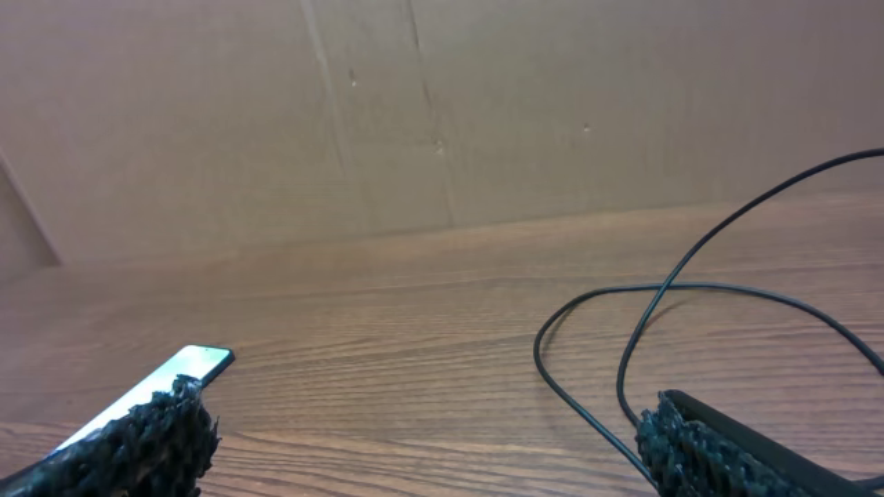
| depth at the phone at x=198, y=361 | 45.7 centimetres. |
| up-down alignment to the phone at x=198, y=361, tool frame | 22.6 centimetres down. |
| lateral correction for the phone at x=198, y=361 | Left. |
